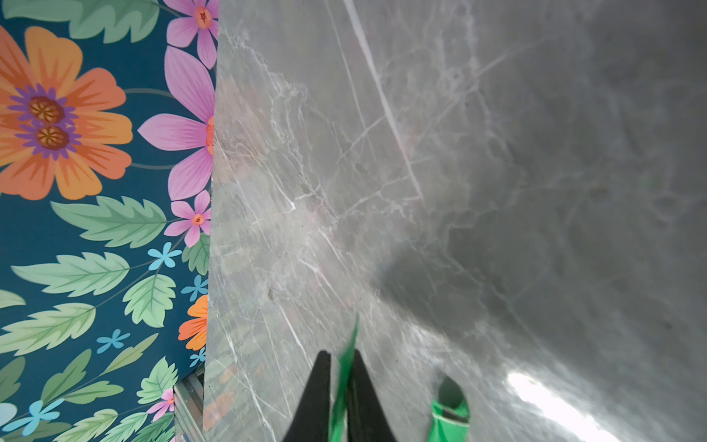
Input: what sideways move puts the gripper in line with the straw @ [352, 336]? Use centimetres. Number only. Count right as positive.
Output: 0.5
Input: Give the along-axis distance from the fingertip plane to the straw @ [352, 336]. Use centimetres. Number only.
Output: 2.4
